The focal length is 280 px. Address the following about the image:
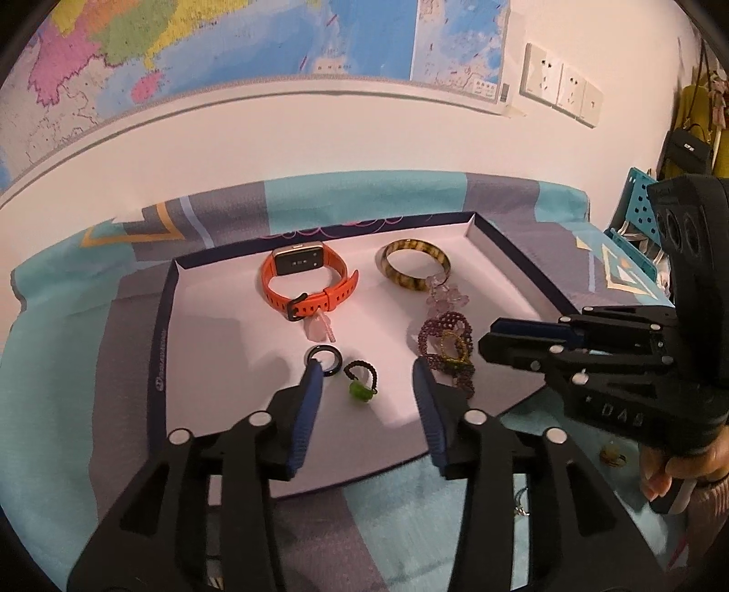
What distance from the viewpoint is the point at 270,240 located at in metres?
0.22

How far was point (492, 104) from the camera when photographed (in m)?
0.28

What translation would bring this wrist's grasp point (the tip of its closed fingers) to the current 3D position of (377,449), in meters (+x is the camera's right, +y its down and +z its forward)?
(0.006, 0.049, 0.005)

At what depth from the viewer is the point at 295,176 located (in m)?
0.28

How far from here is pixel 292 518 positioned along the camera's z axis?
10.3 centimetres

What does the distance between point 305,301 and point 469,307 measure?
0.426 ft

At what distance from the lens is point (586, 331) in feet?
0.42

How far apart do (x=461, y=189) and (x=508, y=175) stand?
0.11 metres

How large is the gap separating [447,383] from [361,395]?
0.190 feet

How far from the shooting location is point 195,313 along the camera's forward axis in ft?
0.59

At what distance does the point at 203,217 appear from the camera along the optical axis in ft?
0.82

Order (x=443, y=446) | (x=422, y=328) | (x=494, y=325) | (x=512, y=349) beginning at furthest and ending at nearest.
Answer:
1. (x=422, y=328)
2. (x=494, y=325)
3. (x=512, y=349)
4. (x=443, y=446)

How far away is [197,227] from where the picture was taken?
0.26 m

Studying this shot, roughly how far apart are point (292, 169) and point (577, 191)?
21.59 inches

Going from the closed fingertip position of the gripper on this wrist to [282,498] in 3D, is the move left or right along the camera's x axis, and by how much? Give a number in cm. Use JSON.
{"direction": "left", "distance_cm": 3.6}

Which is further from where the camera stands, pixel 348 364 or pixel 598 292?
pixel 598 292

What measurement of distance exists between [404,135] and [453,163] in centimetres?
8.4

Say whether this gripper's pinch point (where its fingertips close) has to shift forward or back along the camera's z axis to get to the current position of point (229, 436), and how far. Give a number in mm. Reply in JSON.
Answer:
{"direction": "back", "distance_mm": 65}

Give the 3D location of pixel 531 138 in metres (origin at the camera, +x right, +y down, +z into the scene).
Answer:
(0.263, -0.247, 0.337)

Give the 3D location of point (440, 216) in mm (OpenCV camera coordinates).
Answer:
(75, -77, 267)

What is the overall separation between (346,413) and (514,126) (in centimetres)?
42.4

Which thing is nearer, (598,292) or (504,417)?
(504,417)

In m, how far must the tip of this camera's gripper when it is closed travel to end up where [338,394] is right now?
0.04

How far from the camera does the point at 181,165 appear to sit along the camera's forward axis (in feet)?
0.73

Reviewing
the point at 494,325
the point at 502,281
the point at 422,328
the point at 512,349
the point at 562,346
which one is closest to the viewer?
the point at 562,346

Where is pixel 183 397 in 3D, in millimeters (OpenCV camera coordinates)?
(-110, 62, 134)

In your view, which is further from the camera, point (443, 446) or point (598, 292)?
point (598, 292)
